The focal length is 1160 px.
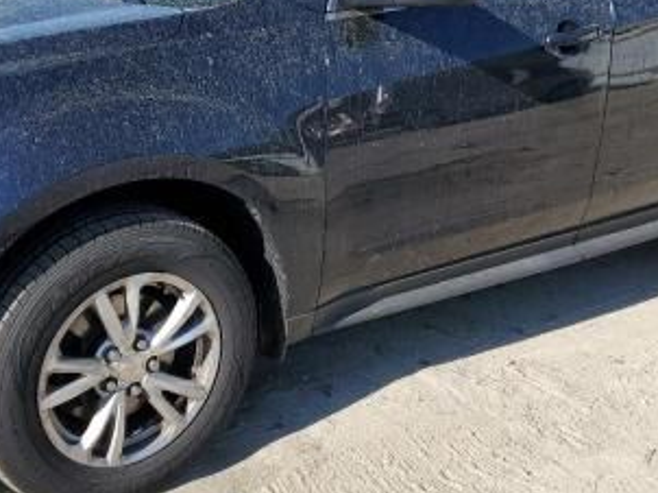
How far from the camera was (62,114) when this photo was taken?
2.65 metres

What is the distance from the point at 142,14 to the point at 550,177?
57.9 inches

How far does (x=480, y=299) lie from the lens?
4.45 m

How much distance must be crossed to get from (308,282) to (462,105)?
2.25ft

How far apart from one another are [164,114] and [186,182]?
195 mm

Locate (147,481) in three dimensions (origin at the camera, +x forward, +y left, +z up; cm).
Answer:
(303, 47, -61)

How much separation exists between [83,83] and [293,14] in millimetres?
622

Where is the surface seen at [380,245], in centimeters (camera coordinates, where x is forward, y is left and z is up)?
(334, -14, 0)

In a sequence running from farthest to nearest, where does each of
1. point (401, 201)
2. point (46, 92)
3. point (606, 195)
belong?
point (606, 195) → point (401, 201) → point (46, 92)

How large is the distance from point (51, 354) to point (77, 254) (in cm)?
25

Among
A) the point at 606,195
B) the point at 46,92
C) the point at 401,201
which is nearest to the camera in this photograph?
the point at 46,92

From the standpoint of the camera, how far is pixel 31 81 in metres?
2.65

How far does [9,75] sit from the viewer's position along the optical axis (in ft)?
8.64

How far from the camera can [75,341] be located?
2.85 metres

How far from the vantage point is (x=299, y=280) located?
125 inches

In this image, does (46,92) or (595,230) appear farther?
(595,230)

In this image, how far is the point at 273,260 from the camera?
10.2 feet

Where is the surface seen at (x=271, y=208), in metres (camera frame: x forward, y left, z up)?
(3.02, 0.15, 0.10)

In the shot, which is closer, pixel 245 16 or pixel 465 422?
pixel 245 16

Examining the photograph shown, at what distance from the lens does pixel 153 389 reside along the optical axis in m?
2.97

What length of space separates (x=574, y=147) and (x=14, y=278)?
6.17 feet

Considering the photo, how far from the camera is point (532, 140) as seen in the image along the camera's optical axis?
359 cm

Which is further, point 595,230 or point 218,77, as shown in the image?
point 595,230
